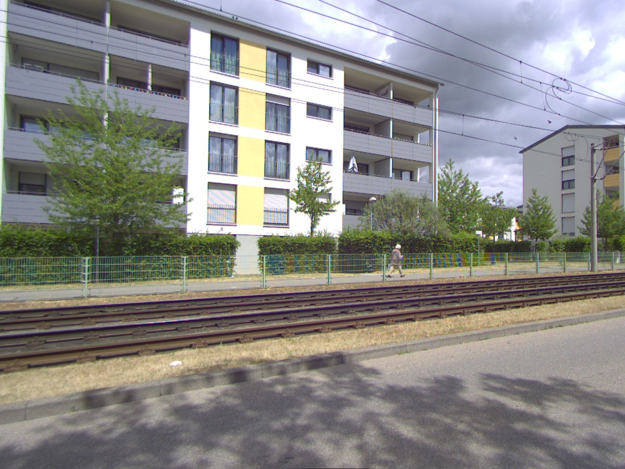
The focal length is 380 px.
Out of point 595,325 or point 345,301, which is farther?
point 345,301

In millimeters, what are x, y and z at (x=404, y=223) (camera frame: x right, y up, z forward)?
(5305, 632, 21962)

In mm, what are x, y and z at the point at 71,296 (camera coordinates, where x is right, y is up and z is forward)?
(-6377, -1586, 10603)

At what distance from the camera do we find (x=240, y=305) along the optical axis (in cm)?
960

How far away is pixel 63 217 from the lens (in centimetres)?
1589

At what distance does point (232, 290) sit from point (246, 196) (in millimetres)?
11219

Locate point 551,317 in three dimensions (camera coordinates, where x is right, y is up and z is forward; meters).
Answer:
(4.27, -1.43, 6.62)

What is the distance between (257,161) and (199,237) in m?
7.29

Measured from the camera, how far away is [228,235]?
59.2 ft

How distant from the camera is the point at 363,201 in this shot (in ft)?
95.4

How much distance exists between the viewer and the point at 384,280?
48.8 ft

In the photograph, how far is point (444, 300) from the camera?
35.0 feet

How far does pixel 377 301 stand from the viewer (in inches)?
380

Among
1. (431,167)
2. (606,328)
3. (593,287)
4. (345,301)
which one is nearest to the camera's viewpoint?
(606,328)

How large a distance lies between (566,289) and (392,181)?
1587cm

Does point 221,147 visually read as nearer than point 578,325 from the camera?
No

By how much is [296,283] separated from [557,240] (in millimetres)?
31550

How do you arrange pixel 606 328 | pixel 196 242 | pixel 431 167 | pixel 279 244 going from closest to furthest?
pixel 606 328 < pixel 196 242 < pixel 279 244 < pixel 431 167

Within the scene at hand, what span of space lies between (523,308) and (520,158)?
1936 inches

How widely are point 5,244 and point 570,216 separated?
5142 centimetres

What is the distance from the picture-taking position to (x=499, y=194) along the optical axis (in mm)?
26896

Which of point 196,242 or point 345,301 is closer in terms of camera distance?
point 345,301

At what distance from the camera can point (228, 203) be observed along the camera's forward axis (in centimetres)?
2232
